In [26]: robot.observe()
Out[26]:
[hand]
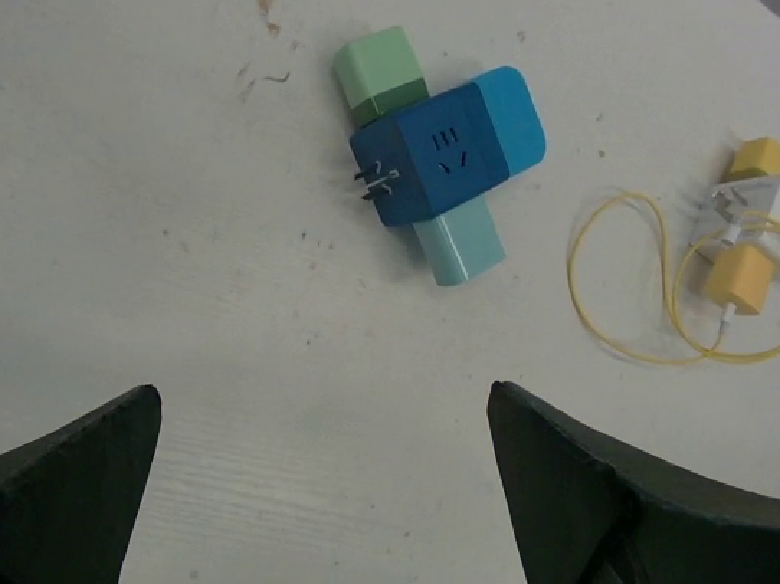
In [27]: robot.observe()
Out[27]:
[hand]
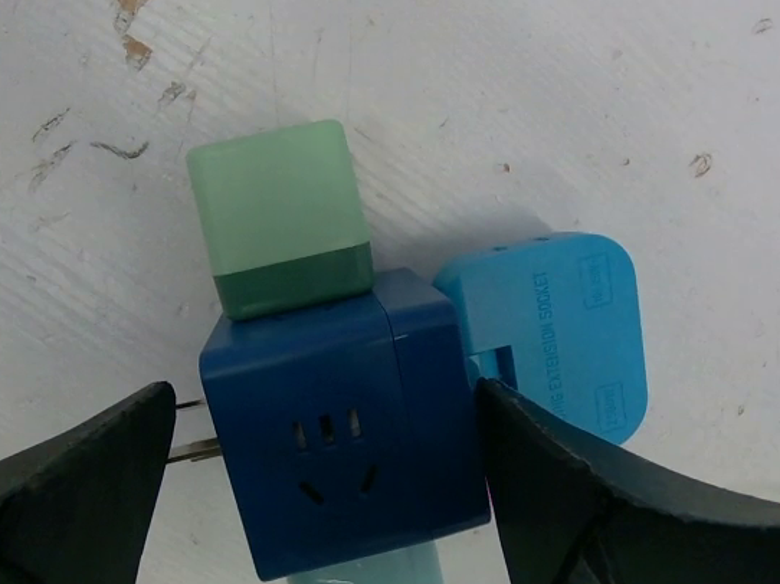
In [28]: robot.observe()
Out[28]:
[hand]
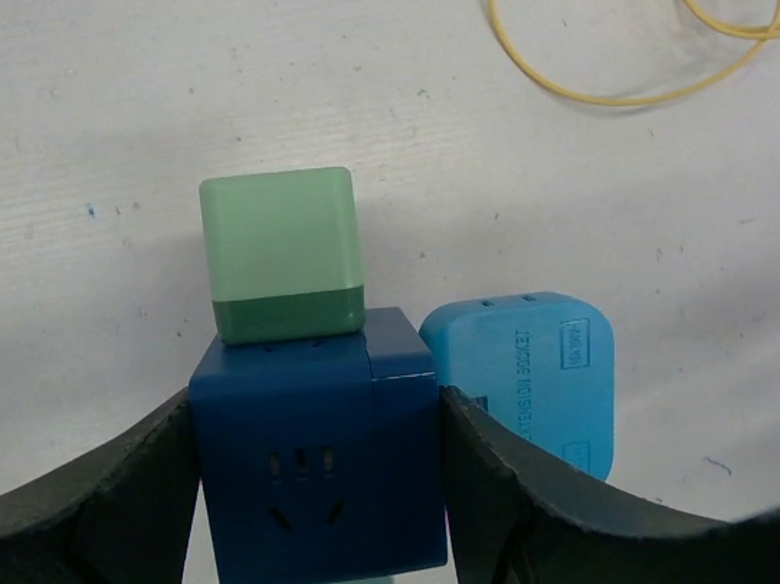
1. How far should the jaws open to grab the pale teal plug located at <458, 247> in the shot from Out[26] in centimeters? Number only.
4.3
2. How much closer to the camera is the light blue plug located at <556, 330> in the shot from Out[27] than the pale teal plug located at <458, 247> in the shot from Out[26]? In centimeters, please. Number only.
16.5
